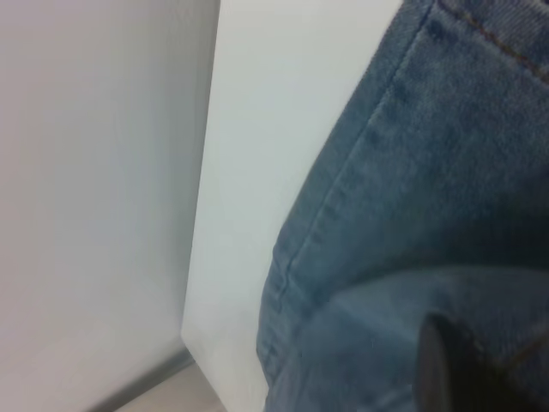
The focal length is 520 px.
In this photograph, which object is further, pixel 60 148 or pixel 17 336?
pixel 17 336

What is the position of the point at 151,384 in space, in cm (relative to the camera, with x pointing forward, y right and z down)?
(88.1, -19.8, 29.1)

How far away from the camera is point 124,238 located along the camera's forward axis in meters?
0.461

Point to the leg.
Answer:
(446, 172)

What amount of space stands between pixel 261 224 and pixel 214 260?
0.461ft

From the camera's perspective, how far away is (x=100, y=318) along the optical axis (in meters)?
0.569

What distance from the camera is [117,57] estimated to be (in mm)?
290

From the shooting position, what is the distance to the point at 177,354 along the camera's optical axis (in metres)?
0.893

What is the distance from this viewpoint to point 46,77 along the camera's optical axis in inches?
10.77

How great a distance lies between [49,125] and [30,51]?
0.181 ft

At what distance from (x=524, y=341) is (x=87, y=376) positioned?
0.677m

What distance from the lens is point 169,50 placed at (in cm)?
30.9

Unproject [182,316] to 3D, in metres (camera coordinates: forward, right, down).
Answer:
(0.739, -0.124, 0.150)

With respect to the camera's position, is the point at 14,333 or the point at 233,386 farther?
the point at 233,386

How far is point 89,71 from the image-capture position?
0.287 meters

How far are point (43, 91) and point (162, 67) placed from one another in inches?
2.79

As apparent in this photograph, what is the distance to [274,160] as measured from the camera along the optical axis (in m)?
0.283

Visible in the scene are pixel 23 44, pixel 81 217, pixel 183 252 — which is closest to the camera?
pixel 23 44
